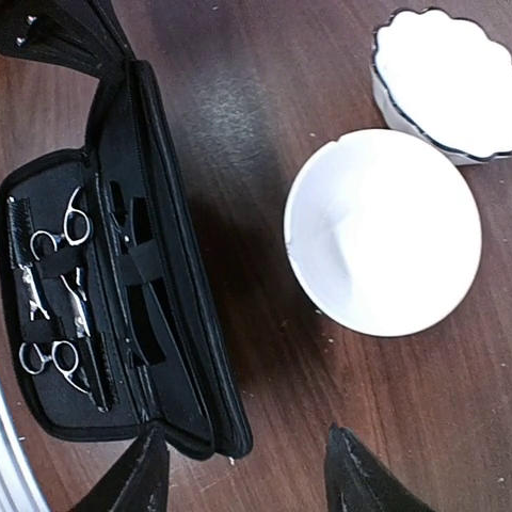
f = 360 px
Prompt: Please say distance from gripper finger tip until the black case at (155, 253). In mm, please. Format: JSON
Response: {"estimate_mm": 100}

